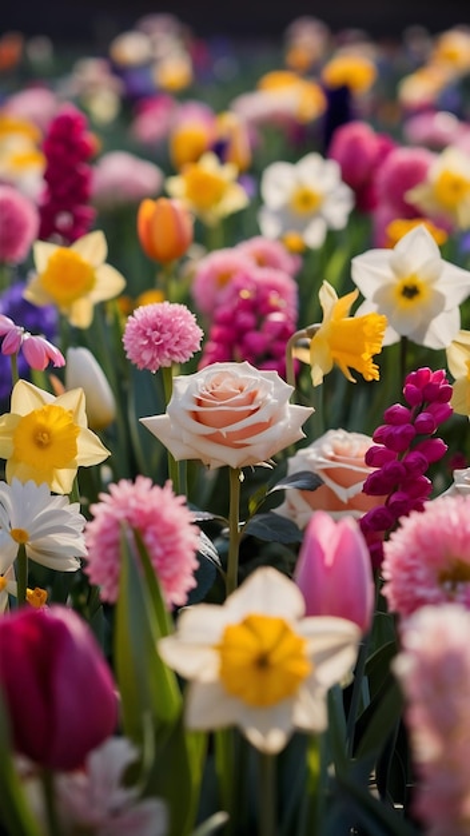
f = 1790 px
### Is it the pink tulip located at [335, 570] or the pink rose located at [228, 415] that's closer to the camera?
The nearer one is the pink tulip.

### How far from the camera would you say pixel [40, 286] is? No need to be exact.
54 in or so.

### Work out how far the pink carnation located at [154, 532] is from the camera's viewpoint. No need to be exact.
About 33 in.

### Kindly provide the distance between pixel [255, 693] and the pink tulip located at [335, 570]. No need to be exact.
~3 in

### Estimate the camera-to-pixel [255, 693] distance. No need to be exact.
I'd estimate 30 in.

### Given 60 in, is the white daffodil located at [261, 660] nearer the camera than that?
Yes.

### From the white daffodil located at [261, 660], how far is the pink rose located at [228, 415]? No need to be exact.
About 9 in.

